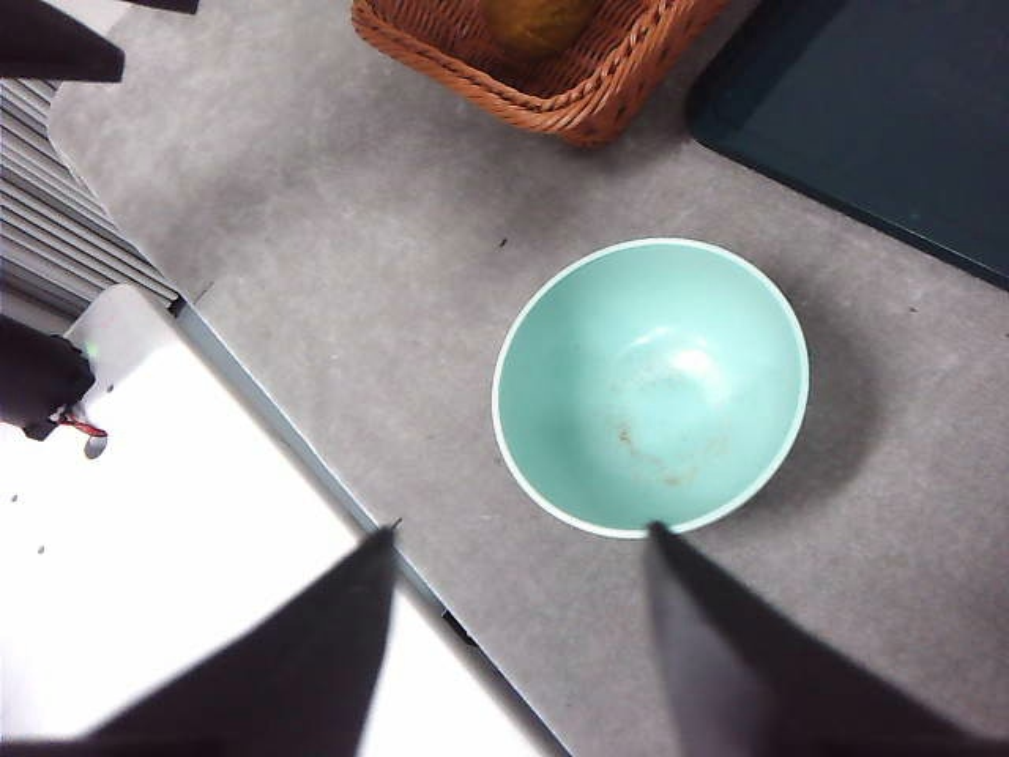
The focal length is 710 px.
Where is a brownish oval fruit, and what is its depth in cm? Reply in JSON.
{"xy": [533, 30], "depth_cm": 37.7}
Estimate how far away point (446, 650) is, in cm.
31.5
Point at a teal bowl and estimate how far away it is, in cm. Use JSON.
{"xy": [653, 371], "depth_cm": 32.4}
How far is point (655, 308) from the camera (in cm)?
31.4
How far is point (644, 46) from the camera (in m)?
0.315
